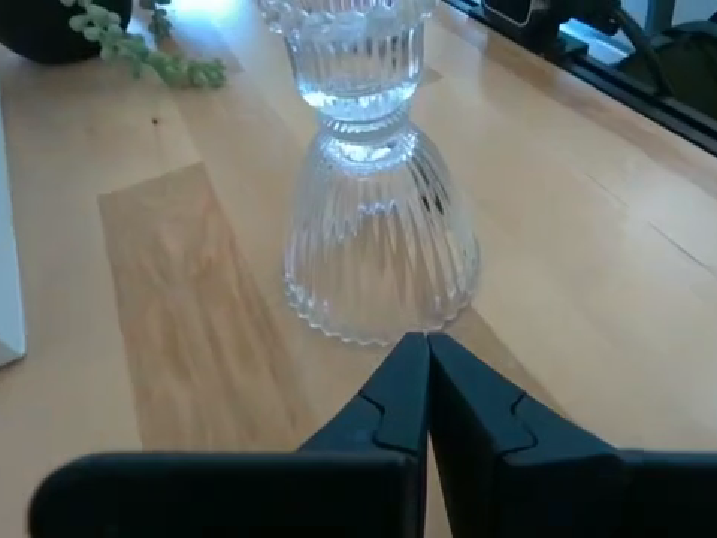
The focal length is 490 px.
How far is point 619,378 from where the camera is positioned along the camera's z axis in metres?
0.137

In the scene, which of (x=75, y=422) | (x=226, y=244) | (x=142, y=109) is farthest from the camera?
(x=142, y=109)

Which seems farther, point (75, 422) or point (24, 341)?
point (24, 341)

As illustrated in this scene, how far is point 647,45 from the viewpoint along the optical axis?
0.221 meters

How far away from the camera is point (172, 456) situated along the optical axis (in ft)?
0.120

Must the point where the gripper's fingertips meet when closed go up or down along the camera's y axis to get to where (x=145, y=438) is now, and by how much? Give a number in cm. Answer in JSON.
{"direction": "down", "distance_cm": 3.0}

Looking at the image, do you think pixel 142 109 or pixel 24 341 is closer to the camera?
pixel 24 341

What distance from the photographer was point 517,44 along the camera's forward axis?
0.274 metres

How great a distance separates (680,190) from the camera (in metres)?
0.182

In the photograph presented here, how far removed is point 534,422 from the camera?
0.064 metres

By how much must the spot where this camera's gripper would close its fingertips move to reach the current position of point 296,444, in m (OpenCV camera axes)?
(-0.033, 0.029, 0.027)

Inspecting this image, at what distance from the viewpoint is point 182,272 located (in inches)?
7.28

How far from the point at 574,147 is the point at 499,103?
0.155 feet

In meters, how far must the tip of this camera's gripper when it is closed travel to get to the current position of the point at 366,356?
0.046

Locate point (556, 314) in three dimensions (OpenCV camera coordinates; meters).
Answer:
(0.064, 0.015, 0.154)

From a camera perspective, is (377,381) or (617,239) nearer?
(377,381)

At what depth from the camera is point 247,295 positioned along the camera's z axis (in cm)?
17.4

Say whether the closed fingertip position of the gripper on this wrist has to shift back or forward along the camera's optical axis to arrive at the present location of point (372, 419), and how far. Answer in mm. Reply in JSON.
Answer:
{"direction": "back", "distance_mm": 42}

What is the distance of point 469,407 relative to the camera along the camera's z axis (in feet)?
0.230

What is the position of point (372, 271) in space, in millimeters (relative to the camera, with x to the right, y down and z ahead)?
(4, 1, 145)

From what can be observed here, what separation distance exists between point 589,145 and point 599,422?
0.128 meters

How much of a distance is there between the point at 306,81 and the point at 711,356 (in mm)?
138

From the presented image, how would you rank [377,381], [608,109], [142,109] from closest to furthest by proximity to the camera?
[377,381] → [608,109] → [142,109]

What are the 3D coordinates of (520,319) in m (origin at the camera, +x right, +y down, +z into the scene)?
(0.052, 0.016, 0.154)

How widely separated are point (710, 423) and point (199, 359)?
0.496 ft

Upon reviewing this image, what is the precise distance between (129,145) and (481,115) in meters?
0.175
